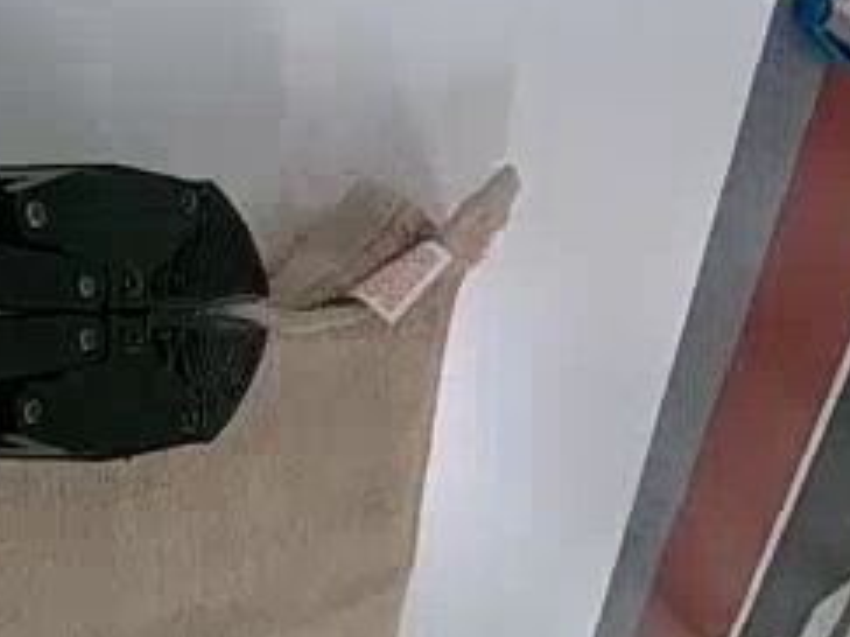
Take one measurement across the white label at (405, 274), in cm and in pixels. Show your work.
True span ≈ 3.4 cm
Edges: (373, 307), (437, 243)
Apparent span = √((437 - 373)² + (307 - 243)²) = 91 px
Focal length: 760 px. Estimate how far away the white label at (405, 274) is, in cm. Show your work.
Distance from the camera = focal length · true span / apparent span = 760 · 3.4 / 91 = 28.4 cm
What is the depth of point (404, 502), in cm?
33.8
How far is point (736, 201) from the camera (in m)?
1.93
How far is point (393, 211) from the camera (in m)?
0.27
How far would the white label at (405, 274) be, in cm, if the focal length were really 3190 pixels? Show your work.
Distance from the camera = focal length · true span / apparent span = 3190 · 3.4 / 91 = 119.2 cm
